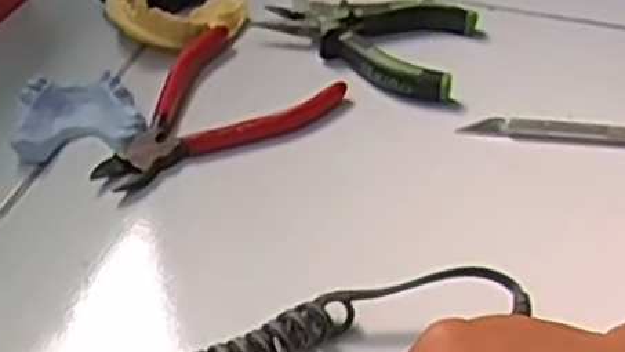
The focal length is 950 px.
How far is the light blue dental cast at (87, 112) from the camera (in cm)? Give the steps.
Edge pixels: (10, 142), (146, 120)
True size across the view ≈ 6.5 cm
Apparent size = √((146 − 10)² + (142 − 120)²) = 138 px
Depth = focal length × true size ÷ apparent size = 950 × 6.5 ÷ 138 = 44.7 cm
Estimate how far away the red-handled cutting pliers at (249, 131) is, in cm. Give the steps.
Edge pixels: (90, 178), (345, 83)
True size across the view ≈ 13.3 cm
Apparent size = √((345 − 90)² + (178 − 83)²) = 272 px
Depth = focal length × true size ÷ apparent size = 950 × 13.3 ÷ 272 = 46.5 cm
